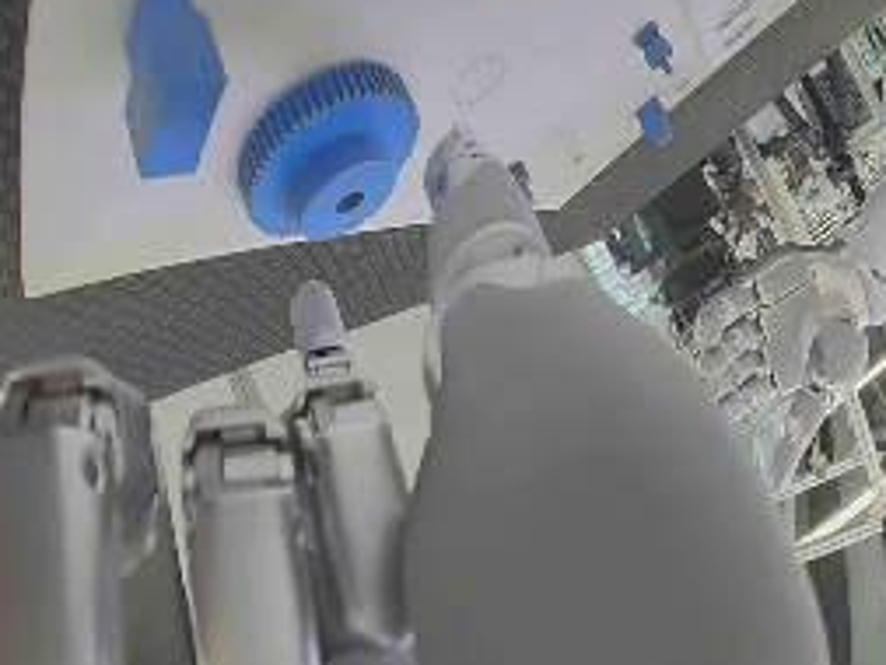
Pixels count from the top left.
the gear at (327, 152) breadth: 5.6 centimetres.
distance between the gear at (327, 152) and the small blue block at (169, 78): 6.4 centimetres.
